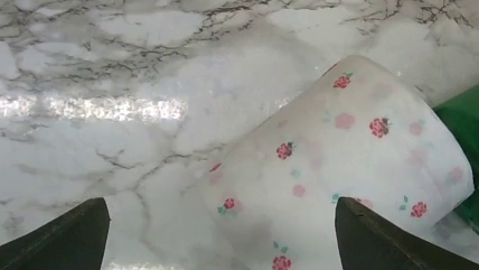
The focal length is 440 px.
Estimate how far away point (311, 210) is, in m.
0.207
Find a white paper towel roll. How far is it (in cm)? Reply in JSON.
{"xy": [359, 136], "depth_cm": 20.8}
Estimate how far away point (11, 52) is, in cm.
32.0
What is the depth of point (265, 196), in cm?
21.3
